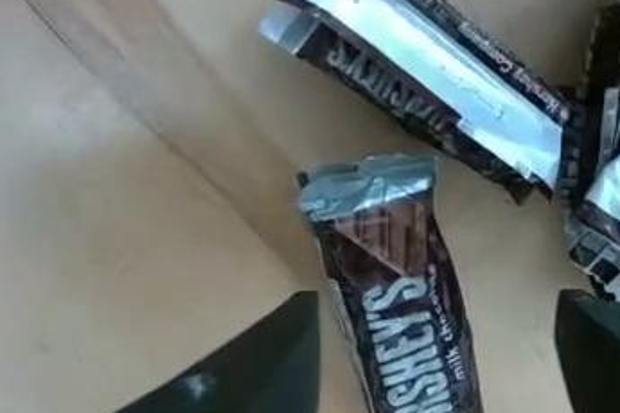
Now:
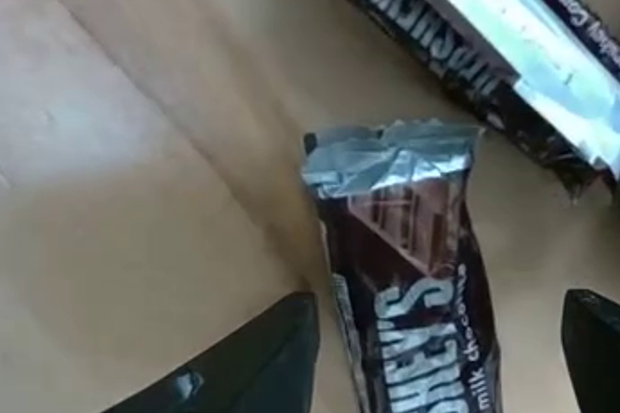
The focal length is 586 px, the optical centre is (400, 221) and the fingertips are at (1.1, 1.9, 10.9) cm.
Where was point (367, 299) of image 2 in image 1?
[356, 297]
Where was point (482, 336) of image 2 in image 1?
[454, 320]
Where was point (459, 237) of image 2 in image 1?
[427, 243]
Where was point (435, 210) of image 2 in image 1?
[406, 223]
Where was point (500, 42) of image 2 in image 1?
[442, 92]
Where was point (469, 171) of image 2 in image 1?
[432, 190]
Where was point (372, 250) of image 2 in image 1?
[357, 259]
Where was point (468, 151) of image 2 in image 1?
[429, 175]
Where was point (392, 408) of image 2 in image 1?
[384, 382]
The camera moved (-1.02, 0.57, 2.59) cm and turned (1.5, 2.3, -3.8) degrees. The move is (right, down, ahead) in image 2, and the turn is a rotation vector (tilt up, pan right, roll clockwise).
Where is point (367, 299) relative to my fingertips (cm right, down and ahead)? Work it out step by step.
Match in image 1: (356, 297)
Lens distortion: small
Corrected for the turn = (356, 297) rotated by (-1.5, -2.3, 3.8) degrees = (327, 309)
Parallax in x = 327 - 367 = -40 px
Pixels from centre = 327 - 400 = -73 px
Depth = (focal length * move right - pixels from centre * move ahead) / parallax = (586 * (-1.02) - (-73) * 2.59) / (-40) = (-597.72 - (-189.07)) / (-40) = -408.65 / (-40) = 10.2 cm
Right of the camera = (x - centre x) * depth / focal length = (367 - 400) * 10.2 / 586 = -0.6 cm
Down from the camera = (y - centre y) * depth / focal length = (299 - 221) * 10.2 / 586 = 1.4 cm
From the fingertips = (right, down, depth) - fingertips = (-0.6, 1.4, 10.2) - (1.1, 1.9, 10.9) = (-1.7, -0.5, -0.7) cm
Between the fingers? yes
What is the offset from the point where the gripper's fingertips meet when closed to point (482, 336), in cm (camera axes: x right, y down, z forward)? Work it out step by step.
Match in image 1: (454, 320)
Lens distortion: small
Corrected for the turn = (454, 320) rotated by (-1.5, -2.3, 3.8) degrees = (423, 338)
Parallax in x = 423 - 482 = -59 px
Pixels from centre = 423 - 400 = 23 px
Depth = (focal length * move right - pixels from centre * move ahead) / parallax = (586 * (-1.02) - 23 * 2.59) / (-59) = (-597.72 - 59.57) / (-59) = -657.29 / (-59) = 11.1 cm
Right of the camera = (x - centre x) * depth / focal length = (482 - 400) * 11.1 / 586 = 1.6 cm
Down from the camera = (y - centre y) * depth / focal length = (336 - 221) * 11.1 / 586 = 2.2 cm
From the fingertips = (right, down, depth) - fingertips = (1.6, 2.2, 11.1) - (1.1, 1.9, 10.9) = (0.5, 0.3, 0.2) cm
Between the fingers? yes
